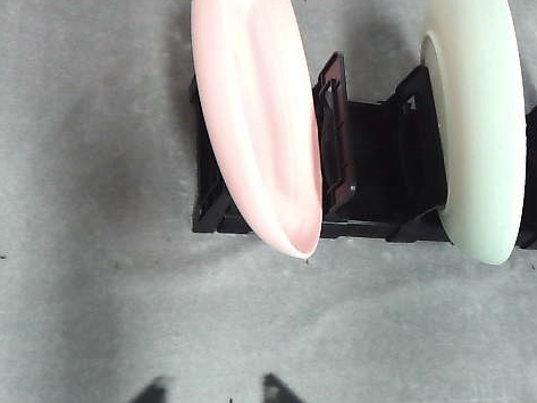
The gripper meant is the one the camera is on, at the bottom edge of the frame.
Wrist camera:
- how far is the rack at column 371, row 166 away from the gripper tips
(Unit: millimeters)
- About 344 mm
